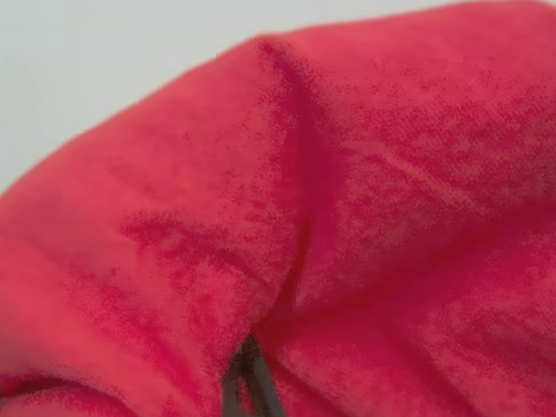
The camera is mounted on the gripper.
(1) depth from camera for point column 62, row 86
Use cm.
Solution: Point column 62, row 86 sits about 69.6 centimetres away.
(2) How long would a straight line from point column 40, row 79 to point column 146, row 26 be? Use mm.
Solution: Looks like 186 millimetres.
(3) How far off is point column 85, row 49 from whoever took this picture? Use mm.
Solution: About 662 millimetres.
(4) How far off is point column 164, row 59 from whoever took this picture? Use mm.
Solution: 614 millimetres from the camera.
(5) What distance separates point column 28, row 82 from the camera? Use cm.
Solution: 72.3 centimetres from the camera.
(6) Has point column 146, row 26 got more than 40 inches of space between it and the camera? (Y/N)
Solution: N
